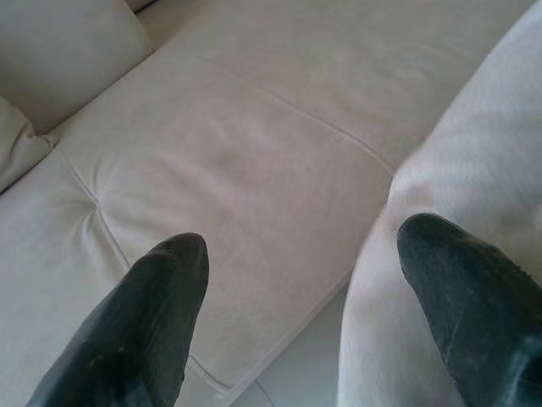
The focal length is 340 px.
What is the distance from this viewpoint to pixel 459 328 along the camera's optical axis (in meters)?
0.07

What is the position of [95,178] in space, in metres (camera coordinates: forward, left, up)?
(0.504, 0.260, 0.044)

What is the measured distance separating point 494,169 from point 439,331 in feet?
0.21

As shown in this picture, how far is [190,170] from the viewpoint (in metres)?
0.43

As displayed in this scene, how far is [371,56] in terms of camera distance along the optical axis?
44.8cm

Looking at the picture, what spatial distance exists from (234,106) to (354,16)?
0.23m

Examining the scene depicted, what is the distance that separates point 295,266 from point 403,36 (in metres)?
0.34

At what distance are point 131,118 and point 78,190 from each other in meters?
0.15

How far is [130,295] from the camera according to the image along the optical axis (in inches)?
2.56

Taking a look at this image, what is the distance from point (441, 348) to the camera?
0.261 ft

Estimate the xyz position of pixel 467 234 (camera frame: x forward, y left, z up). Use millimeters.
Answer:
(81, -47, -6)

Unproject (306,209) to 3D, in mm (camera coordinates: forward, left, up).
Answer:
(355, -36, -1)

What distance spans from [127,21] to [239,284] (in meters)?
0.68

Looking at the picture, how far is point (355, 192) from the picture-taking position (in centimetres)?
35.7

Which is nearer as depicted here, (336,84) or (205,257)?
(205,257)

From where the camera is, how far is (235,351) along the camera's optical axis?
32.1cm

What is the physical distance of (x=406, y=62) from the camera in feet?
1.39

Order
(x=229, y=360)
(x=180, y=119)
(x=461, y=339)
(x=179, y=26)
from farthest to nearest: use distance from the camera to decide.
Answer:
1. (x=179, y=26)
2. (x=180, y=119)
3. (x=229, y=360)
4. (x=461, y=339)

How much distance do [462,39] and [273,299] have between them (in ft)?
1.28

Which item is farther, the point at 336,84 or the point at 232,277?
the point at 336,84

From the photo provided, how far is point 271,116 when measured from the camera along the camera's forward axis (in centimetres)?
44.2

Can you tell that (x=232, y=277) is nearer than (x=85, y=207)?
Yes

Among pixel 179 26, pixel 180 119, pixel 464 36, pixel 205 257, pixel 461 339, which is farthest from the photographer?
pixel 179 26
